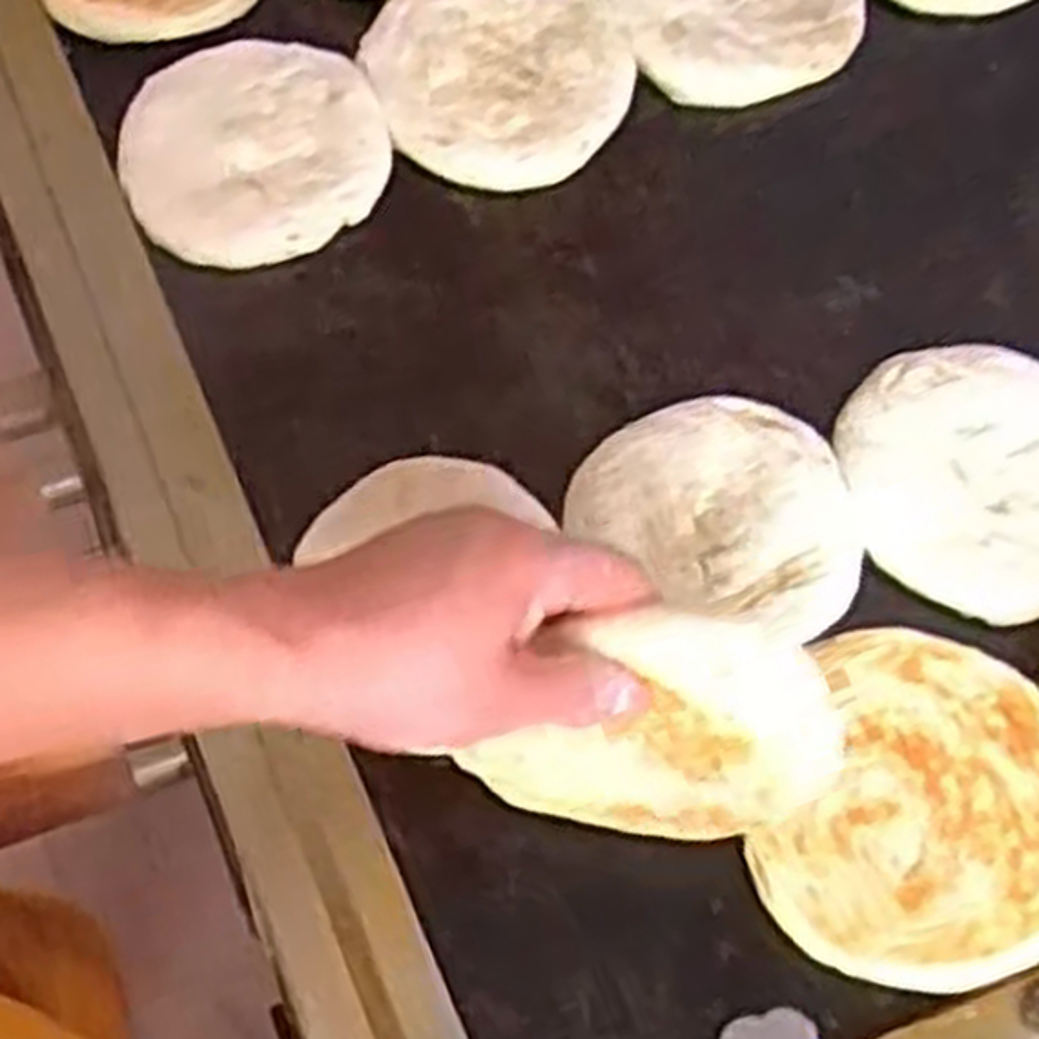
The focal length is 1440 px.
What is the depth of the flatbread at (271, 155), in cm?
70.2
